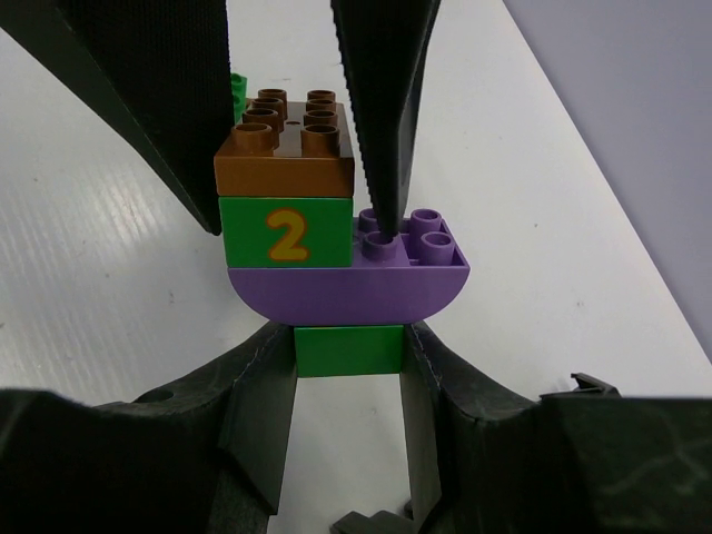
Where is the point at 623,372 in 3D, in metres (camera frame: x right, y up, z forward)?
(0.233, -0.097, 0.390)

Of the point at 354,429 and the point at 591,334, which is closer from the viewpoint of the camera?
the point at 354,429

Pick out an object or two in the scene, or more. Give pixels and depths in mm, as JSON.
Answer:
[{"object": "bottom green brick", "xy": [347, 349], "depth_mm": 125}]

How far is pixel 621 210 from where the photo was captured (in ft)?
1.54

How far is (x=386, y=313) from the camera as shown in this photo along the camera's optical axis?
4.63 inches

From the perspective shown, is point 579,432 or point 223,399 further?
point 223,399

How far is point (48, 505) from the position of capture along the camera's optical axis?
0.120ft

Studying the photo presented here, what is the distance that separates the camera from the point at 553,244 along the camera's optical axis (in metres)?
0.40

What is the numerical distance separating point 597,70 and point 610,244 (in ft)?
0.60

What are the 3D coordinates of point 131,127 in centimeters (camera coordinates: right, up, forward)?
(-4.8, 2.8, 9.0)

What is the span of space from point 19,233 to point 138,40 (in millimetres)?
190

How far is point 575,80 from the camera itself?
18.66 inches

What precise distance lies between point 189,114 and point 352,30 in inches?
2.18

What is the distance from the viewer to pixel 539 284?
37.7cm

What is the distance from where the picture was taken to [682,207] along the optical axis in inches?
17.15

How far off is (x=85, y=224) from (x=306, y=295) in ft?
0.61

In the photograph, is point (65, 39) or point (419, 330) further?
point (419, 330)

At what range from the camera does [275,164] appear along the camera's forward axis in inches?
3.66
